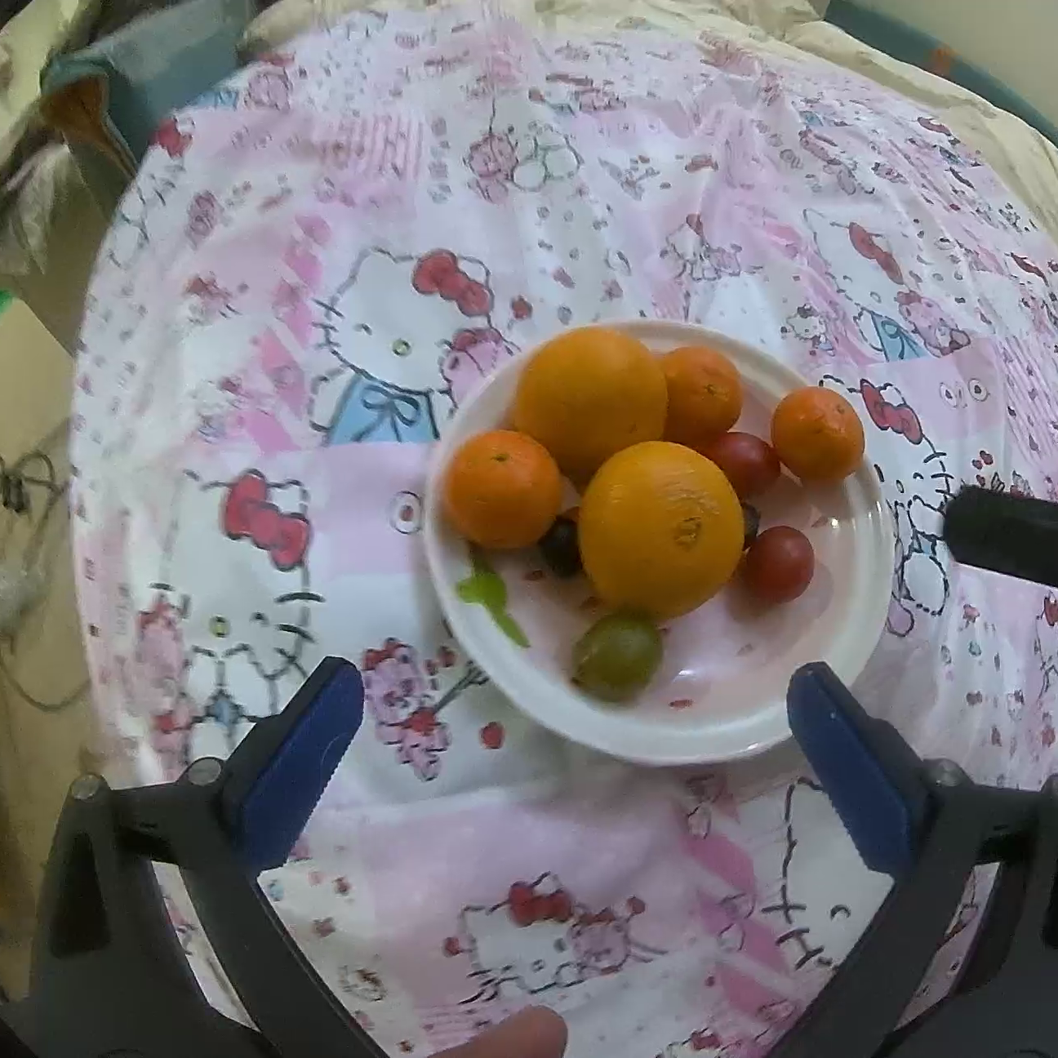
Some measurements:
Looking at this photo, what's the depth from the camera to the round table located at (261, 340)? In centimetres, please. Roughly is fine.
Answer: 20 cm
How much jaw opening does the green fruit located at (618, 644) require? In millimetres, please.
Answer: 35 mm
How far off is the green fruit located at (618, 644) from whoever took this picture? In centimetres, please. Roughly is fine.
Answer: 17 cm
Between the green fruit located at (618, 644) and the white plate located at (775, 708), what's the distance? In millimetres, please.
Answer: 66 mm
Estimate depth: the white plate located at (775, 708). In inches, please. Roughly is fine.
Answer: 7 in
